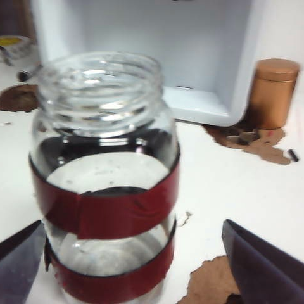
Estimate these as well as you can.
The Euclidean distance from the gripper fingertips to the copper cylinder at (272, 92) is 282 mm.
